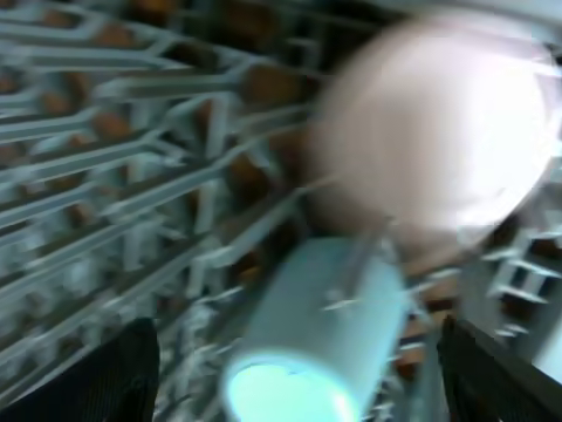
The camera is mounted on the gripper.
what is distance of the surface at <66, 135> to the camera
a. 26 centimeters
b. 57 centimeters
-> a
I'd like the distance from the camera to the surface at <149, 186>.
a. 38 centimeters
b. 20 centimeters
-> b
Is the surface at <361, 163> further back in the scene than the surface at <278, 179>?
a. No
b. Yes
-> a
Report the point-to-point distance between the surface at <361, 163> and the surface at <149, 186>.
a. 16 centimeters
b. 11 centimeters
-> b
